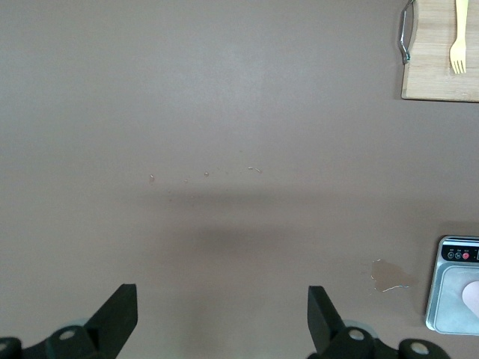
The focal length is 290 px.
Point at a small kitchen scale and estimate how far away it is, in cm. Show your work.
Pixel: (453, 306)
Edge pixels: (452, 235), (452, 333)
Span in pixels = 333 - 235 = 98 px
True span ≈ 19.8 cm
Depth = focal length · true span / span in pixels = 290 · 19.8 / 98 = 58.6 cm
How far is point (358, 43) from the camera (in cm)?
50.4
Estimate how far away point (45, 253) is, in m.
0.573
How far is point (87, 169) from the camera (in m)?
0.542
